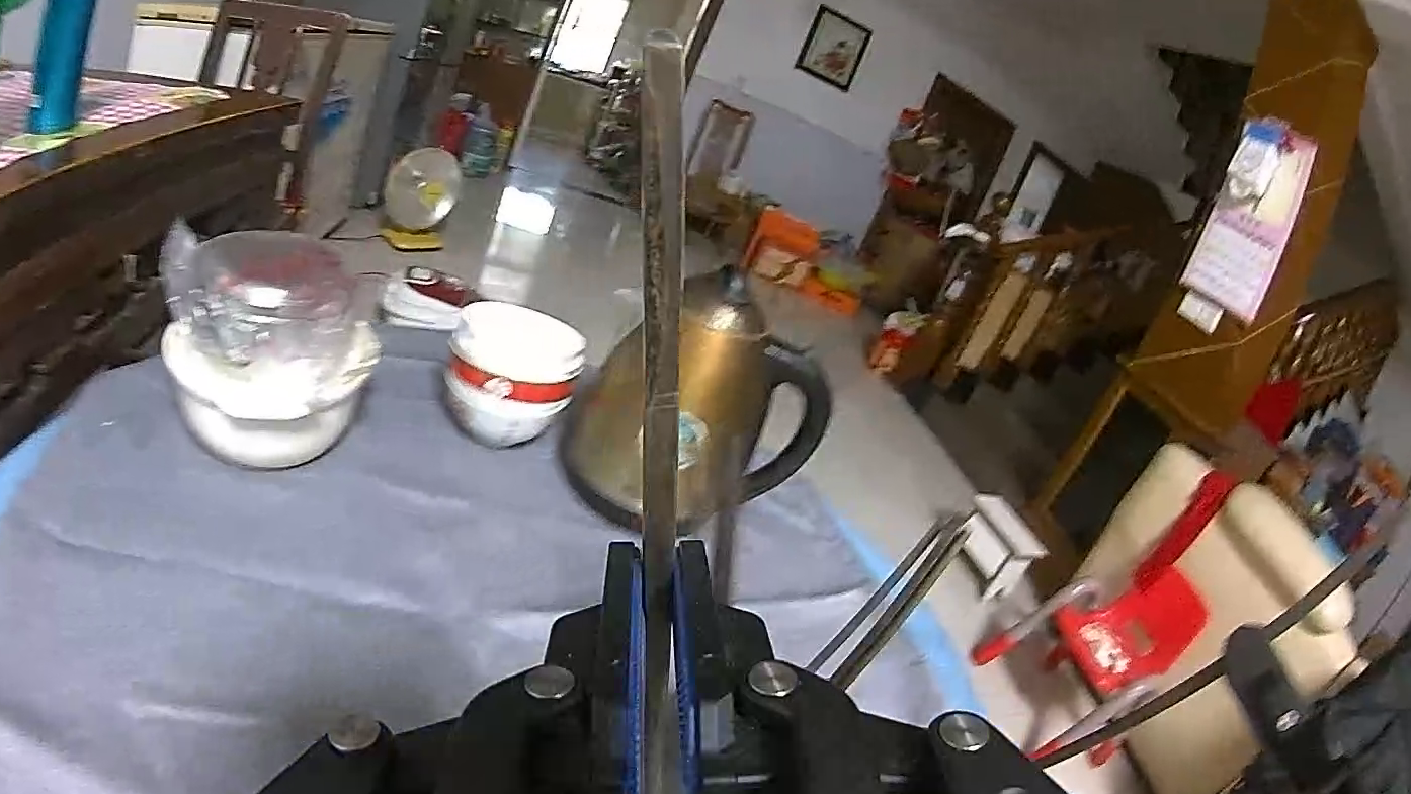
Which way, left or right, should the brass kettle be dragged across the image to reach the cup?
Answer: Left
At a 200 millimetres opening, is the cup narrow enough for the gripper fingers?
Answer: Yes
